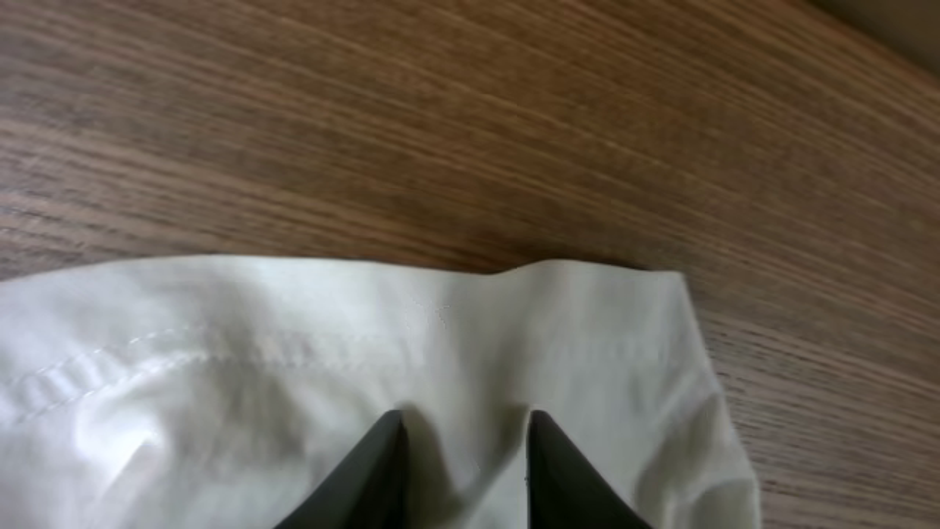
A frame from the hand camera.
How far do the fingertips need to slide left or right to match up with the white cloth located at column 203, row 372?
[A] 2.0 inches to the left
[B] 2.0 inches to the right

A

